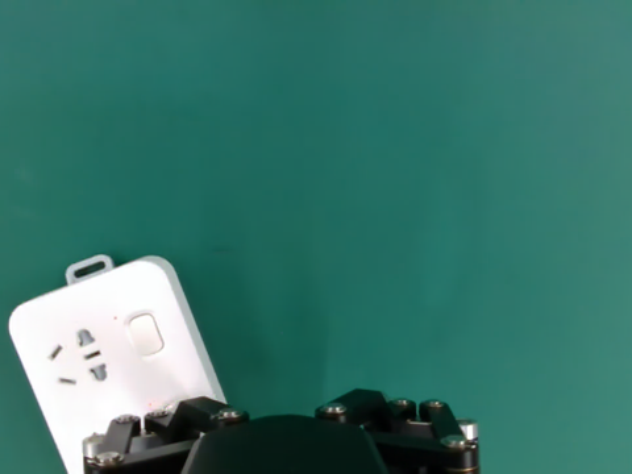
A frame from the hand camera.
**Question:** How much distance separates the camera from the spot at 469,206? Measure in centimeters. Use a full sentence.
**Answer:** From the viewpoint of this photo, the spot at 469,206 is 29.8 cm away.

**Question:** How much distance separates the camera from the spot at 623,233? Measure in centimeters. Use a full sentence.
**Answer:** In camera coordinates, the spot at 623,233 has a depth of 30.4 cm.

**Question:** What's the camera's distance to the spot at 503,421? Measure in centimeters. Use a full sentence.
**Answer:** The spot at 503,421 lies at roughly 30.3 cm from the camera.

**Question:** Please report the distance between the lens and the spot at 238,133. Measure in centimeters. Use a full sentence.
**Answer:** The distance between the lens and the spot at 238,133 is 28.8 cm.

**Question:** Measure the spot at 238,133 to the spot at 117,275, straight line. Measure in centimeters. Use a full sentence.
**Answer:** The Euclidean distance from the spot at 238,133 to the spot at 117,275 measures 8.9 cm.

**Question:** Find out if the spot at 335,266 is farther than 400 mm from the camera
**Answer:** No

